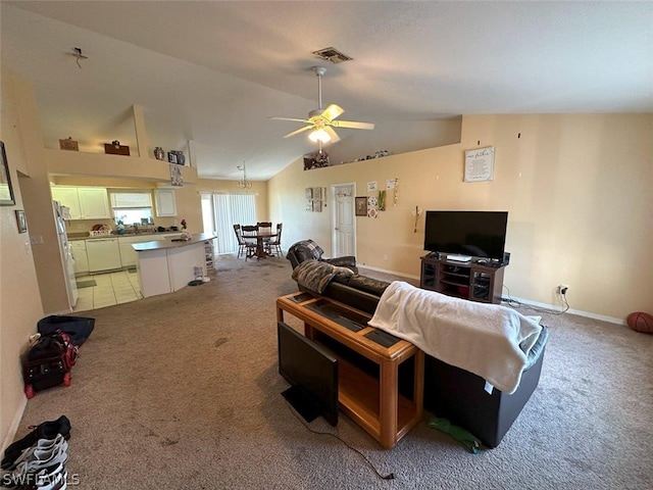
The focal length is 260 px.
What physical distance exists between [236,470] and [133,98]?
4.45 meters

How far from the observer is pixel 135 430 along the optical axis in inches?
69.3

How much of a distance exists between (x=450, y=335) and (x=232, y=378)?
1810 millimetres

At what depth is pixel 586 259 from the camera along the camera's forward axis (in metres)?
3.24

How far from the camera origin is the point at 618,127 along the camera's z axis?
2.92m

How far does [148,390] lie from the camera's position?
2141 millimetres

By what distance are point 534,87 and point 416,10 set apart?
1.71 metres

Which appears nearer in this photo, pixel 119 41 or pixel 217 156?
pixel 119 41

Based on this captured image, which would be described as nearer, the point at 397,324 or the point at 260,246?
the point at 397,324

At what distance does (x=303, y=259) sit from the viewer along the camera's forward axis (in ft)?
13.2

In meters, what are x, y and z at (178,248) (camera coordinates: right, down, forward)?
(-2.64, 0.06, 4.70)

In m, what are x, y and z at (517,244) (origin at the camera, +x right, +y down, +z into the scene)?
(2.71, -0.01, 3.75)

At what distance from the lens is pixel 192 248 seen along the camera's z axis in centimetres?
509

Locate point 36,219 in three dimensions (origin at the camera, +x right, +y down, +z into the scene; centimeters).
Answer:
(-371, -32, 338)

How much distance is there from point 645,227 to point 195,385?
4.78 m

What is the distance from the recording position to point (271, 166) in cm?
764

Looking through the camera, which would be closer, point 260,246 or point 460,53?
point 460,53

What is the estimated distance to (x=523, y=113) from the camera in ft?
11.4

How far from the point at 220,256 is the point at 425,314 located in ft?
24.0

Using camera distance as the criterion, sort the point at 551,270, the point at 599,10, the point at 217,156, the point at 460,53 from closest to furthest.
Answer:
the point at 599,10 < the point at 460,53 < the point at 551,270 < the point at 217,156

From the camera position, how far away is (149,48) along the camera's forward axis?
8.81ft

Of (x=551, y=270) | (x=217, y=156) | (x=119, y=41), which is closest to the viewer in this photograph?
(x=119, y=41)

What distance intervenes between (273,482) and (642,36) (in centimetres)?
334
